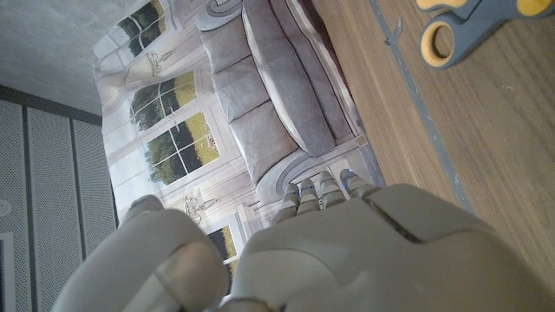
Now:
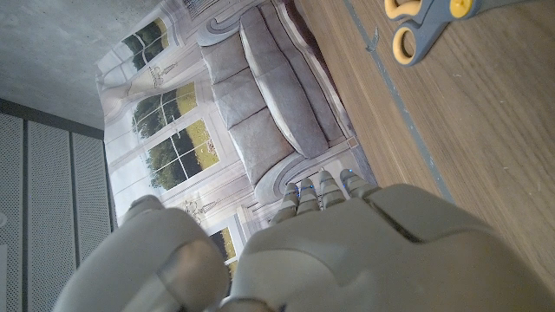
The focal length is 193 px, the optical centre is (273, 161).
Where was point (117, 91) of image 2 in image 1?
[114, 79]
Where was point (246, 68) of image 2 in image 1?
[249, 55]
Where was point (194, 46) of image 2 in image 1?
[193, 30]
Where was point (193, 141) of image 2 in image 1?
[193, 135]
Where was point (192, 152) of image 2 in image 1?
[192, 146]
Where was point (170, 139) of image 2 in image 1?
[169, 132]
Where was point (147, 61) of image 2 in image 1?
[144, 46]
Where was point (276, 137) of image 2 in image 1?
[279, 132]
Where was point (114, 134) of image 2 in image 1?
[112, 125]
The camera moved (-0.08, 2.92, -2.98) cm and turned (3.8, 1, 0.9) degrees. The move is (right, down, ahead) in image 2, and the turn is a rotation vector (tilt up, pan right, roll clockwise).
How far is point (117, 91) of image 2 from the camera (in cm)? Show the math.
In image 1: (114, 79)
Lens distortion: small, but non-square pixels can throw off triangulation
Depth by eye ≈ 82.5 cm
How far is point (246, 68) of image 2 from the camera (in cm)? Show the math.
In image 1: (249, 55)
Lens distortion: small, but non-square pixels can throw off triangulation
Depth by eye ≈ 70.2 cm
